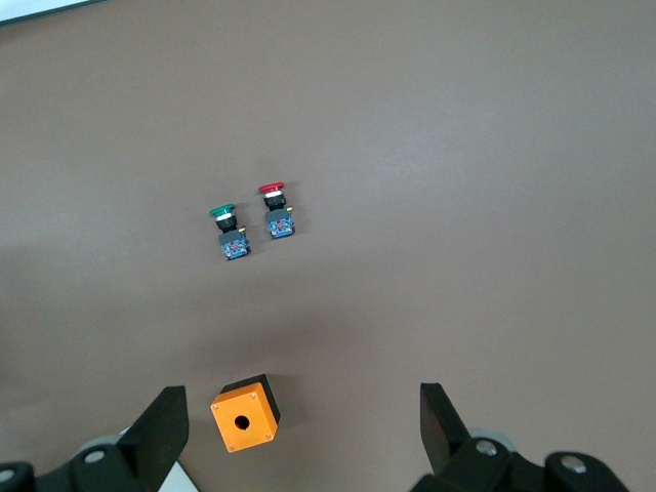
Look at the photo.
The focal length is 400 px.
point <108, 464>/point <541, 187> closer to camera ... point <108, 464>
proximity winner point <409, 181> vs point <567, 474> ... point <567, 474>
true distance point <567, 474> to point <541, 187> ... 0.568 m
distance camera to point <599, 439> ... 0.618 m
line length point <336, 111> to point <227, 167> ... 0.184 m
